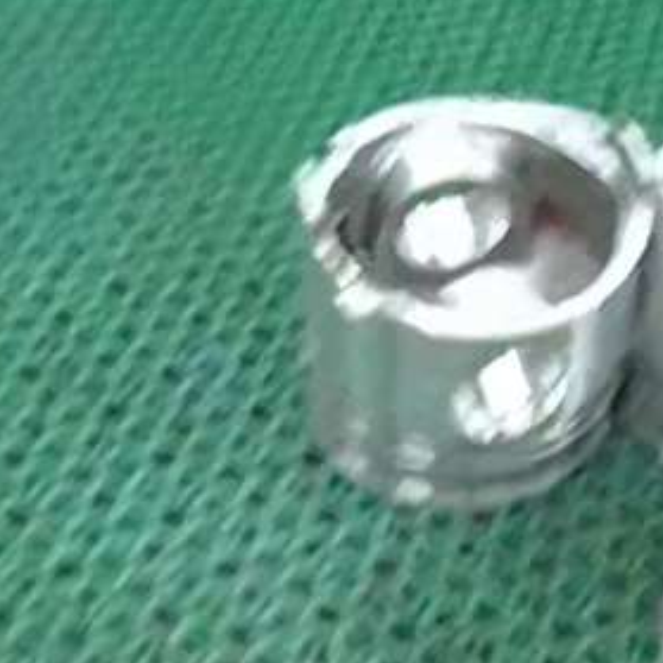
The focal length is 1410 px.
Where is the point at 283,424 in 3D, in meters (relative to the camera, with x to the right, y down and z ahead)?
(-0.014, 0.027, 0.422)

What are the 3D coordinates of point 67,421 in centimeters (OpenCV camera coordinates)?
(-7.7, 2.6, 42.6)

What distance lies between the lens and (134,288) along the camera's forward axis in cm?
46.0

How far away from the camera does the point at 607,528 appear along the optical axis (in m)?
0.395

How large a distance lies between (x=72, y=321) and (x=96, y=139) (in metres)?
0.090

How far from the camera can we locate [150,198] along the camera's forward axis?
1.614 ft

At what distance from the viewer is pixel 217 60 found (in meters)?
0.547

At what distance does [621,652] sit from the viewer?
370 mm

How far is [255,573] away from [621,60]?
259 mm

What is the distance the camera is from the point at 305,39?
0.555 metres

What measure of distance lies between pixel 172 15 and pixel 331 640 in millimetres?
288

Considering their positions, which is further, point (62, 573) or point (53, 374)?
point (53, 374)

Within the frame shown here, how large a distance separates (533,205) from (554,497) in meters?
0.086

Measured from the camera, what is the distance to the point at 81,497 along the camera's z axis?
1.336ft

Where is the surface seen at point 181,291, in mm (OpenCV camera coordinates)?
(-48, -13, 460)

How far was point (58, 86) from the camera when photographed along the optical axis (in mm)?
531

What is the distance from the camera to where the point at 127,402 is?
16.91 inches

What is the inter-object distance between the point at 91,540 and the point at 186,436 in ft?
0.138

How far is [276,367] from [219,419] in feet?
0.083
